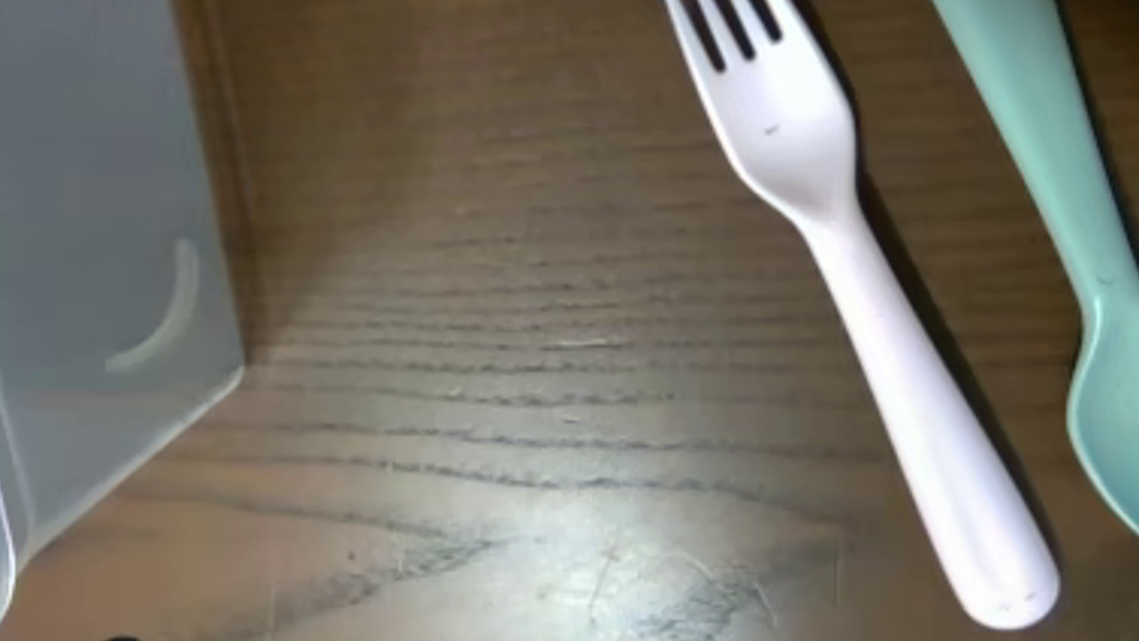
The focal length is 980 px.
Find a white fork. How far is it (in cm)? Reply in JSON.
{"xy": [774, 101], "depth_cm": 19.2}
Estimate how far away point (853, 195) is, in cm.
19.8
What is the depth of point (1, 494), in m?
0.136
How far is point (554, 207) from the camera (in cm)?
20.9
